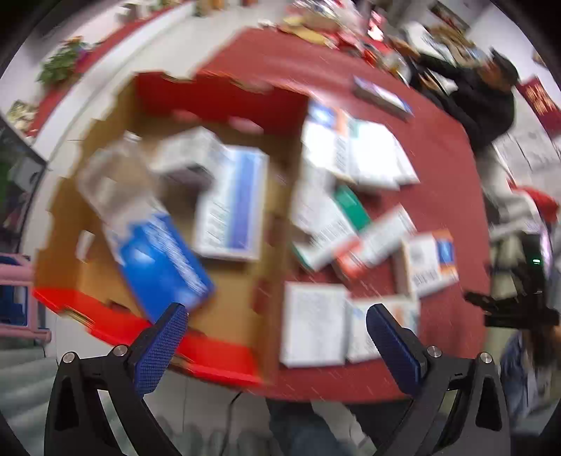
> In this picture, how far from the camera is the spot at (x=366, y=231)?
25.2 centimeters.
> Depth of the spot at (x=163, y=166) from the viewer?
19.9 centimeters.
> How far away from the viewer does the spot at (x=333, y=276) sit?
25.3 centimeters.
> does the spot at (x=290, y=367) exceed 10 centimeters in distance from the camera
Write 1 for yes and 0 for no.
1
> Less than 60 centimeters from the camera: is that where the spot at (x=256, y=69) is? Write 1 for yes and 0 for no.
1
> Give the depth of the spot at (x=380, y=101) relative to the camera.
33.5 centimeters.
